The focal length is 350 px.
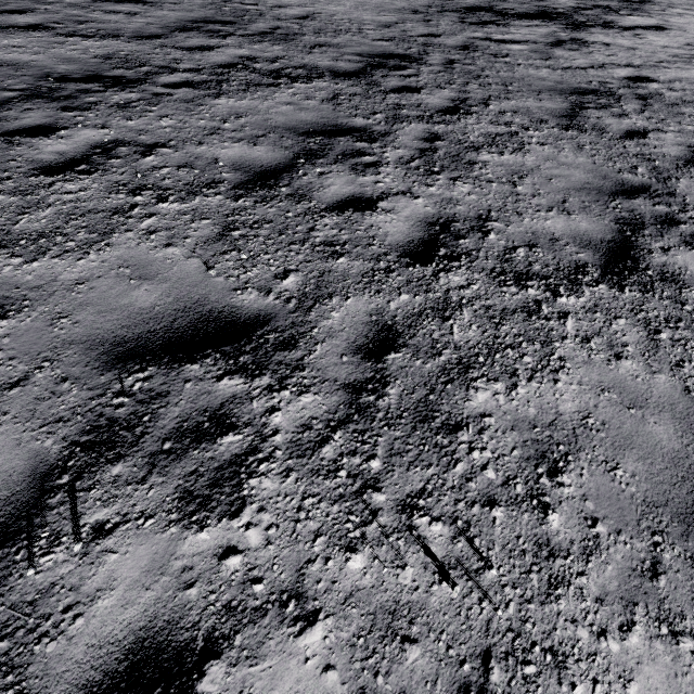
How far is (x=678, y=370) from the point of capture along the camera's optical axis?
2922 millimetres

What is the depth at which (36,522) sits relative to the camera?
1869 mm

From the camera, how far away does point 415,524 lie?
6.63 ft

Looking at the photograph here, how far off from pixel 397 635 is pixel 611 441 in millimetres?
1934

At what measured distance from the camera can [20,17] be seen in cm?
693

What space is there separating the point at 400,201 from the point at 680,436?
11.1 ft

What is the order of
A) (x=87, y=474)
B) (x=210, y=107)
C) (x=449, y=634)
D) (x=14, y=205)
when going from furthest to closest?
(x=210, y=107) > (x=14, y=205) > (x=87, y=474) > (x=449, y=634)

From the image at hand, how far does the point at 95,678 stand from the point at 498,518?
2140mm

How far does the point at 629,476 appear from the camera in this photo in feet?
7.59

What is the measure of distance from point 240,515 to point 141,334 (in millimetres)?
1558

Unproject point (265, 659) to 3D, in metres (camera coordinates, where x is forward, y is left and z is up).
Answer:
(1.62, 0.38, -1.46)

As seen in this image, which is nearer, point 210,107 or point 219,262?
point 219,262

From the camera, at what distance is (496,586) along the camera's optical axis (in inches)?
74.0

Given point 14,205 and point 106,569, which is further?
point 14,205

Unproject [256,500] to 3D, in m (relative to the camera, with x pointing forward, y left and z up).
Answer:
(2.02, 0.53, -0.89)

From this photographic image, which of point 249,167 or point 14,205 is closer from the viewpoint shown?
point 14,205

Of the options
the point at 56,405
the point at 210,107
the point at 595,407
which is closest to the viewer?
the point at 56,405

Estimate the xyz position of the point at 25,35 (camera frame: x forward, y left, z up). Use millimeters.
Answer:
(6379, 5910, 5731)

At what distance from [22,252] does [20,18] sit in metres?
7.78

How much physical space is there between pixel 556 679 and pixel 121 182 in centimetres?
532

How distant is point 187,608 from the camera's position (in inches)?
67.2

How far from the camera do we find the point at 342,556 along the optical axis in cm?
189

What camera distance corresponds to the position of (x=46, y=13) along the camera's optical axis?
7227mm
